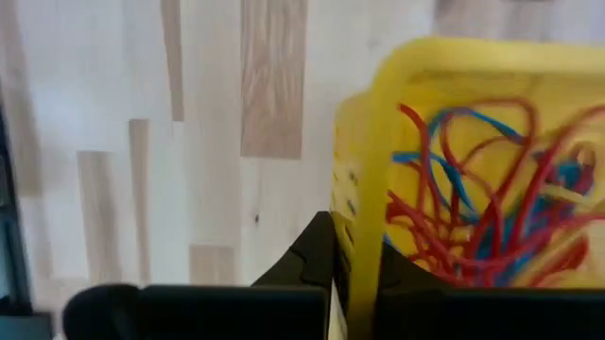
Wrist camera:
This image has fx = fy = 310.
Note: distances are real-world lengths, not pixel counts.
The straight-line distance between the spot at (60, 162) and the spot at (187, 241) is 12 centimeters.
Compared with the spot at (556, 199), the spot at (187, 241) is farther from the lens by 12 centimeters.
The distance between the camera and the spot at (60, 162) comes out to 24 centimeters.
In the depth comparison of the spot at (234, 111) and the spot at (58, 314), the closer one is the spot at (234, 111).
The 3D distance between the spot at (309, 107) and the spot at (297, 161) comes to 4 centimeters.
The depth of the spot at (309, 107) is 23 centimeters.
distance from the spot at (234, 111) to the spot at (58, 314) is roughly 24 centimeters
